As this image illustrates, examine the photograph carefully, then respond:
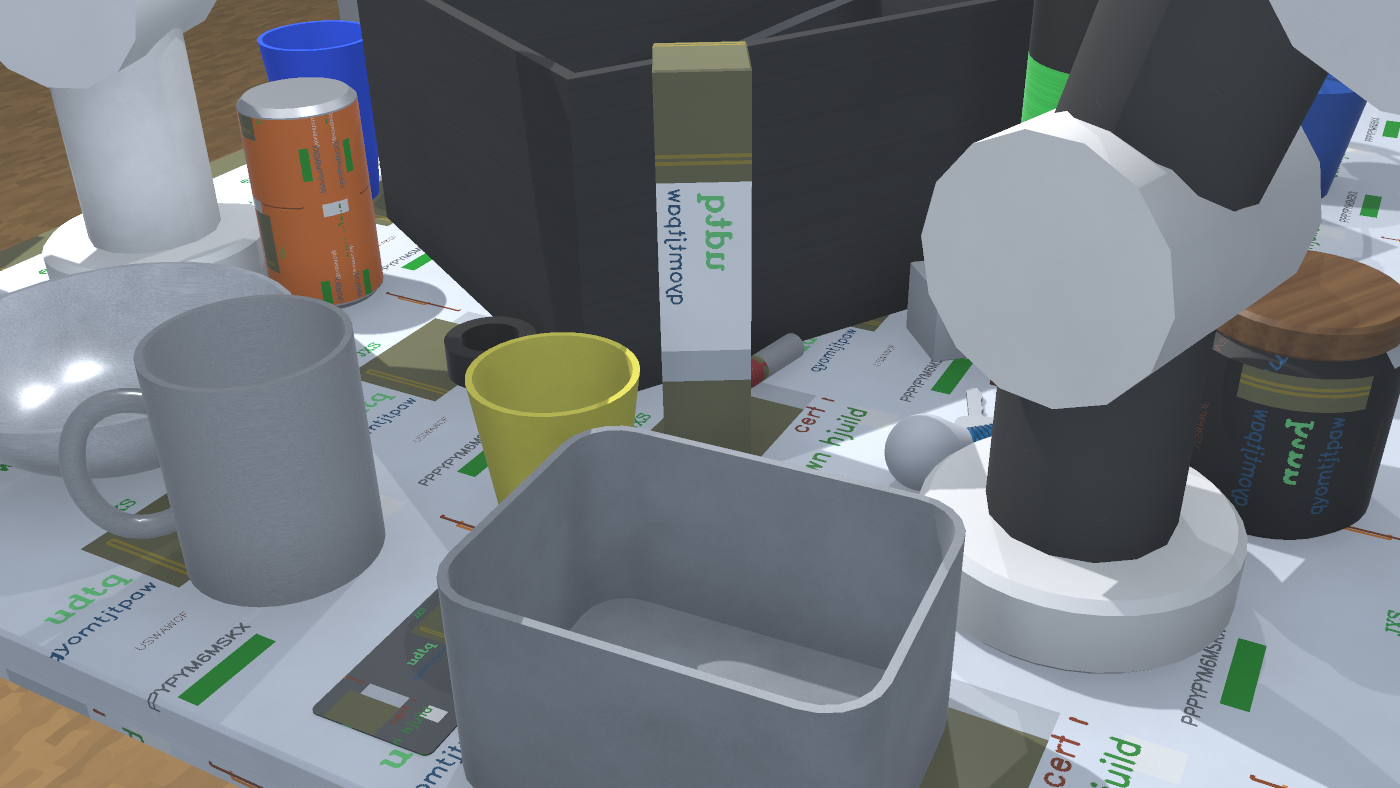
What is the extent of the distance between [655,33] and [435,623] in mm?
544

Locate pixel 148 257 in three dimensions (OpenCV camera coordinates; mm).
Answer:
(-317, -78, 779)

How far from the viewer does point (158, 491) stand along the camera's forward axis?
63.1 centimetres

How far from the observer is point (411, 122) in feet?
2.680

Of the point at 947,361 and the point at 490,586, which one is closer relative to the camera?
the point at 490,586

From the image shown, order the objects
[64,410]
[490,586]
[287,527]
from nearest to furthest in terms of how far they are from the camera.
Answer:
[490,586], [287,527], [64,410]

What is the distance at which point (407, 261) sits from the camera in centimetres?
85.4

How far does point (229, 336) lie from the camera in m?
0.579

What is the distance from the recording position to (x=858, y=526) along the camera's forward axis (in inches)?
19.14

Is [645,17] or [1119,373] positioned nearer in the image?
[1119,373]

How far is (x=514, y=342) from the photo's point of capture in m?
0.582

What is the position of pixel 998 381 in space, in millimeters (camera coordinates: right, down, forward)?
(107, -4, 485)

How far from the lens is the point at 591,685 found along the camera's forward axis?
413mm

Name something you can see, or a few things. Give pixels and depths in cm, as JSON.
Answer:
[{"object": "bin", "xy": [707, 601], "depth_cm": 53.6}, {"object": "bulb", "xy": [926, 446], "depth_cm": 60.0}]

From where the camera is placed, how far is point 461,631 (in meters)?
0.429

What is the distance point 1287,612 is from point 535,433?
0.308m

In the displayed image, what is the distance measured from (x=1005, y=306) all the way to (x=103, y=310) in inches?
19.34

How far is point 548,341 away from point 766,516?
14.1cm
